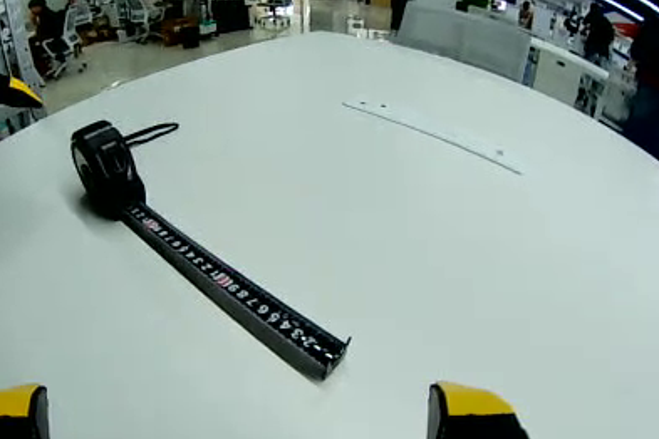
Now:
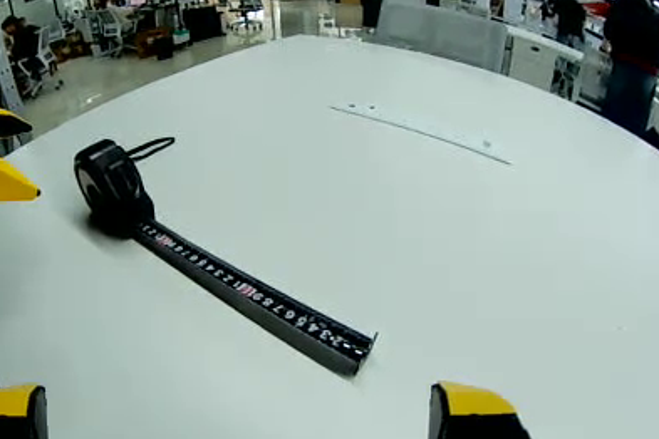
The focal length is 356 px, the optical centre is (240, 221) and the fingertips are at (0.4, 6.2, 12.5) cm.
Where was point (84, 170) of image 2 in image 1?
[79, 149]
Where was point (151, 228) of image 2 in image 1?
[140, 211]
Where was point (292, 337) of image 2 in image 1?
[263, 334]
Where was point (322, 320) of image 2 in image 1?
[295, 318]
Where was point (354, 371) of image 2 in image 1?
[322, 375]
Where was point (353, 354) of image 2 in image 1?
[322, 357]
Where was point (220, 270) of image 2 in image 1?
[200, 258]
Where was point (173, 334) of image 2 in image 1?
[146, 319]
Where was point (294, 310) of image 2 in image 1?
[268, 305]
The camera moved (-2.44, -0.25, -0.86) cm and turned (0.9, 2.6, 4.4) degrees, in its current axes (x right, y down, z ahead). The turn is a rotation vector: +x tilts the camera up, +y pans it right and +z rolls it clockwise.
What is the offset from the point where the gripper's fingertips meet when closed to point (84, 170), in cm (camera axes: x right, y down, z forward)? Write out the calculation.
Match in image 1: (79, 149)
Lens distortion: too large to triangulate
Estimated depth ≈ 31.1 cm
Right of the camera ≈ -14.7 cm
Down from the camera ≈ -4.8 cm
From the fingertips = (right, down, depth) − fingertips = (-14.7, -4.8, 31.1) − (0.4, 6.2, 12.5) = (-15.1, -11.0, 18.6) cm
Would the fingertips close on that exact spot? no
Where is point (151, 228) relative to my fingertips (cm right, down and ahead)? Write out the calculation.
Match in image 1: (140, 211)
Lens distortion: small
Corrected for the turn = (140, 211) rotated by (-0.9, -2.6, -4.4) degrees = (122, 225)
Shift in x = 122 − 151 = -29 px
Pixels from centre = 122 − 240 = -118 px
Depth = (focal length × move right − pixels from centre × move ahead) / shift = (356 × (-2.44) − (-118) × (-0.86)) / (-29) = (-868.64 − 101.48) / (-29) = -970.12 / (-29) = 33.5 cm
Right of the camera ≈ -8.5 cm
Down from the camera ≈ 0.7 cm
From the fingertips = (right, down, depth) − fingertips = (-8.5, 0.7, 33.5) − (0.4, 6.2, 12.5) = (-8.9, -5.5, 21.0) cm
Would the fingertips close on that exact spot? no
